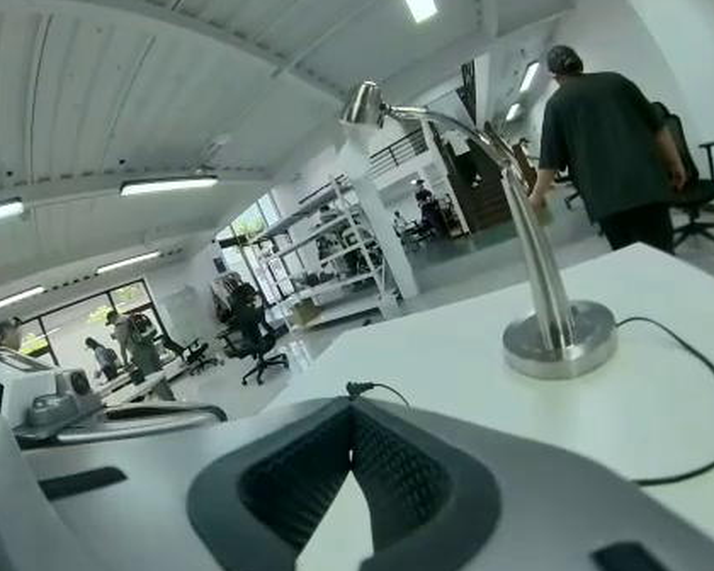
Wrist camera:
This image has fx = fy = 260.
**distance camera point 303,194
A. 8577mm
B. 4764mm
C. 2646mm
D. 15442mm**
B

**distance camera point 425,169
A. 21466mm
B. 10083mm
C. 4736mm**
C

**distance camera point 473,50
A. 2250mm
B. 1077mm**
A

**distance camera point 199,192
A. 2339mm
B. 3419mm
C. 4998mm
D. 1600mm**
B

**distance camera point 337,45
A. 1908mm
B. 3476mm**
A

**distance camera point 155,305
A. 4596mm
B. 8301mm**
A

